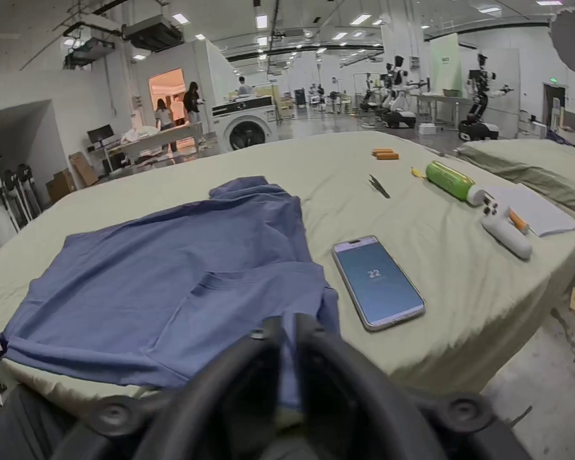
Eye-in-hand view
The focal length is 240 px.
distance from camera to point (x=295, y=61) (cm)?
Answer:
645.2 cm
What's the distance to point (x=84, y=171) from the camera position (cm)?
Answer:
412.9 cm
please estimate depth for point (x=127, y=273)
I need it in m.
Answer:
0.364 m
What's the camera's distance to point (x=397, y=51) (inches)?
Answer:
194.9 in
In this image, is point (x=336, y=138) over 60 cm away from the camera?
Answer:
yes
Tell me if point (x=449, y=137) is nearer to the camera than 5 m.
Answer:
yes
